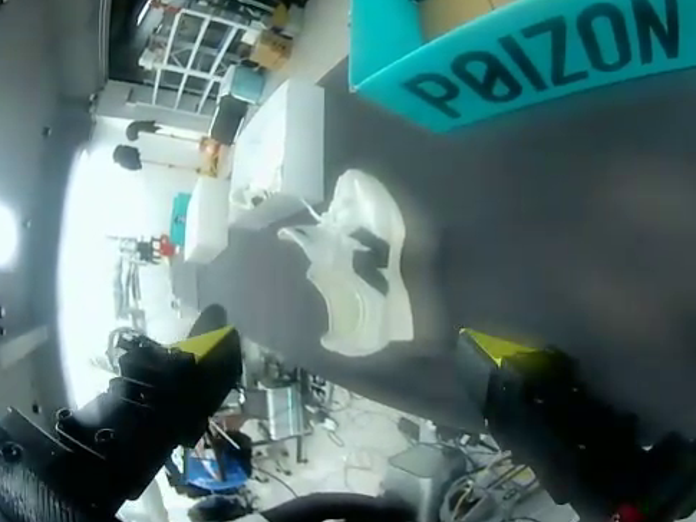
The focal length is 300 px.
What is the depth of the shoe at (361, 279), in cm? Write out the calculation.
Actual size: about 22.4 cm
Edges: (331, 202), (387, 343)
Size in pixels = sqrt((387 - 331)^2 + (343 - 202)^2) = 152 px
Depth = focal length * actual size / size in pixels = 300 * 22.4 / 152 = 44.2 cm
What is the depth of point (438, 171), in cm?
40.5
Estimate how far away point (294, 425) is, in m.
1.827
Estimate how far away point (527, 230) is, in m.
0.297
